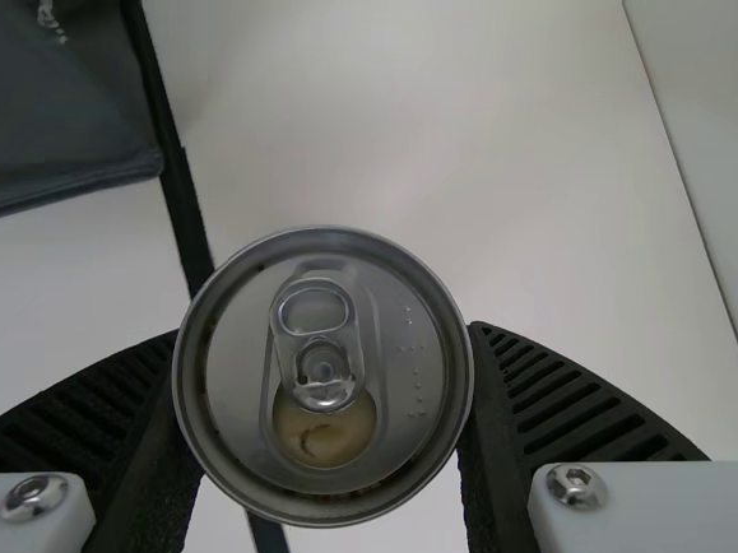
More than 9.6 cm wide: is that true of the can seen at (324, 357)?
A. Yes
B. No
B
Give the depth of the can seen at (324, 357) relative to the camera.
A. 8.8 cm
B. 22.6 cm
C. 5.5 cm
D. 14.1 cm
A
